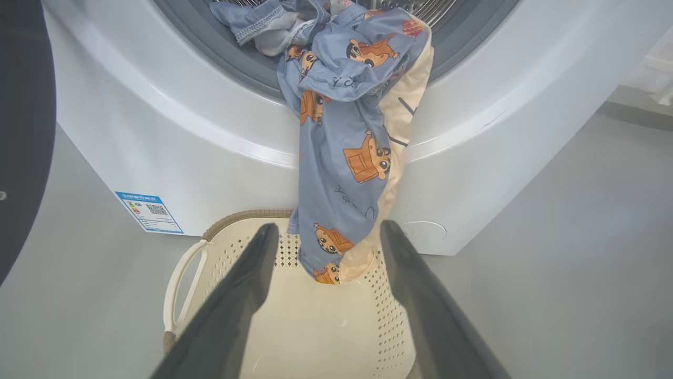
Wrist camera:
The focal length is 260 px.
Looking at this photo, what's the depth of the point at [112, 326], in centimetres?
It's about 36 centimetres away.
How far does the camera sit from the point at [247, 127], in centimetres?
29 centimetres or so.
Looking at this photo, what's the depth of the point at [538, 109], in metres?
Its depth is about 0.24 metres.
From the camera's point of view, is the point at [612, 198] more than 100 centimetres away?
No
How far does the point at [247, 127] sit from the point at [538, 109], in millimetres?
Around 292 millimetres.
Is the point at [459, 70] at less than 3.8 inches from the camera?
No
